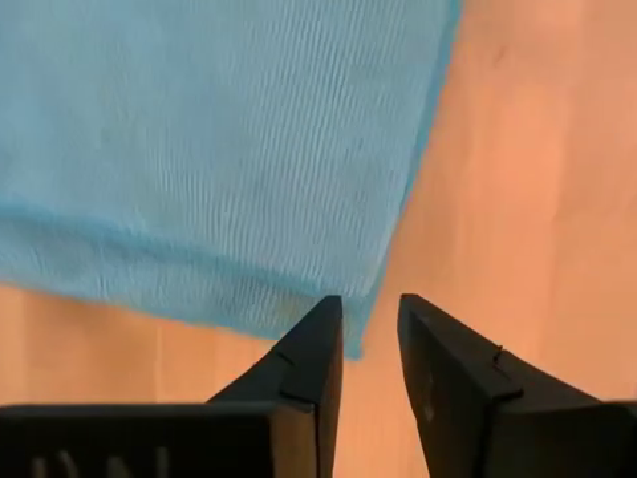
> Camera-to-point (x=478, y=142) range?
~14.1 centimeters.
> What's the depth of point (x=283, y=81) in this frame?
~13.7 centimeters.
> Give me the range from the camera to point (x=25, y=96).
~13.5 centimeters.
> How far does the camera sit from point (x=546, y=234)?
~14.6 centimeters.
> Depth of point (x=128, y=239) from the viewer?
~14.4 centimeters.
